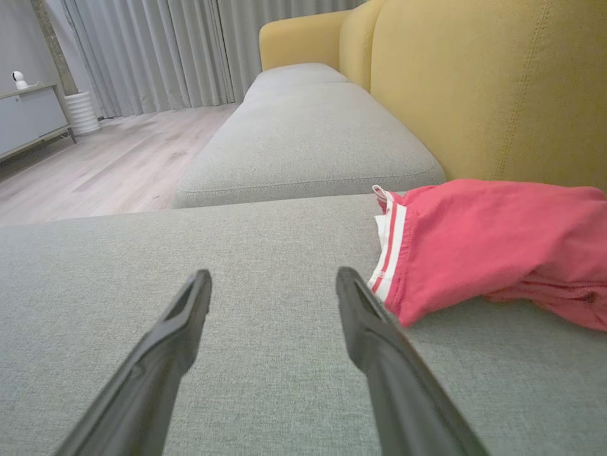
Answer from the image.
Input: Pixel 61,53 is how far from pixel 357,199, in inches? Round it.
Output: 141 in.
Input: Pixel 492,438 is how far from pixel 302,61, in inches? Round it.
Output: 112 in.
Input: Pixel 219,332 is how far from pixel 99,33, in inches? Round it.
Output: 164 in.
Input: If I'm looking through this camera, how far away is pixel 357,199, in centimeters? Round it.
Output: 44 cm.
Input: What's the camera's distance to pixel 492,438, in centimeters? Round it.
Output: 17 cm.
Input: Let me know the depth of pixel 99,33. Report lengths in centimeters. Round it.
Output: 316 cm.
